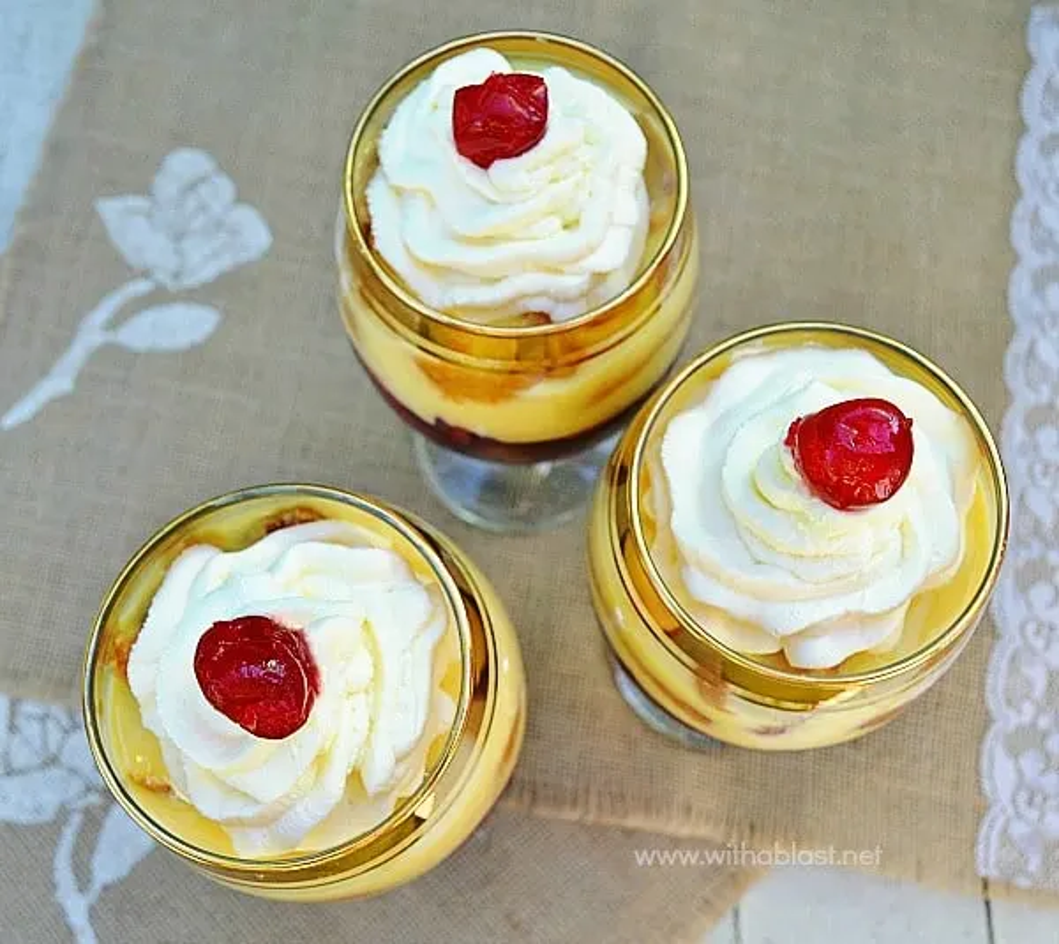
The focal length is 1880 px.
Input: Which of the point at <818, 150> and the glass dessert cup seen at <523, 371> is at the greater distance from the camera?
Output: point at <818, 150>
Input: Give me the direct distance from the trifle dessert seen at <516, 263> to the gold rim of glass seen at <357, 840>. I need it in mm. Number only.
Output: 115
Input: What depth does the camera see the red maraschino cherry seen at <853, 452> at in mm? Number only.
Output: 327
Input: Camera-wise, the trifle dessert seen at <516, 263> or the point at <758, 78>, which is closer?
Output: trifle dessert seen at <516, 263>
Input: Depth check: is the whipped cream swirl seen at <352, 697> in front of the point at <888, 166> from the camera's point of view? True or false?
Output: True
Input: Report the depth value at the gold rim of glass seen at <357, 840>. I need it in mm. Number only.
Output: 322
